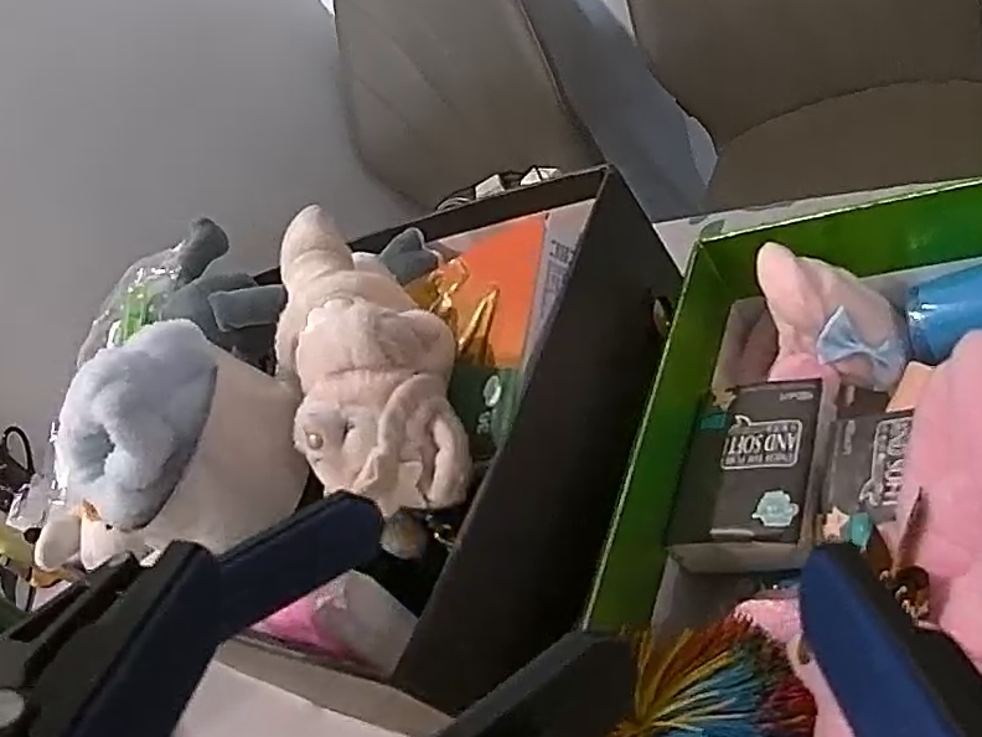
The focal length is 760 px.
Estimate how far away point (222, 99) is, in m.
1.151
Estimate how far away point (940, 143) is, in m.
0.755
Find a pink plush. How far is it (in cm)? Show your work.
Position in the image: (805, 295)
Edges: (824, 378), (835, 266)
Span in the image = √((835 − 824)² + (378 − 266)²) = 113 px
Actual span ≈ 3.8 cm
Distance from the camera = focal length × actual span ÷ span in the image = 760 × 3.8 ÷ 113 = 25.6 cm
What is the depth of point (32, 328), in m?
0.899
